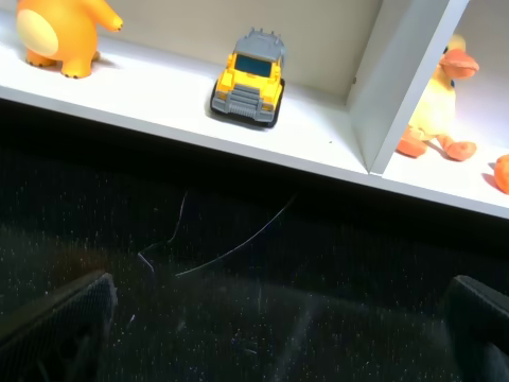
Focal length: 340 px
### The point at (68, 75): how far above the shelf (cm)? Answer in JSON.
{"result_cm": 0.0}

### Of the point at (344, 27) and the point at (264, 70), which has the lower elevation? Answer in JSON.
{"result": "point at (264, 70)"}

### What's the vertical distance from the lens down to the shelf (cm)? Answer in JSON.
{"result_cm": 13.9}

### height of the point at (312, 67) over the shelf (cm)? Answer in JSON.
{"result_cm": 2.4}

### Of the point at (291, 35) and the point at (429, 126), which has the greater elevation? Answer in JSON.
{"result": "point at (291, 35)"}

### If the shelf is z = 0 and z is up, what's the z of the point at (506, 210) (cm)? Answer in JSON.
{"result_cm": 0.0}

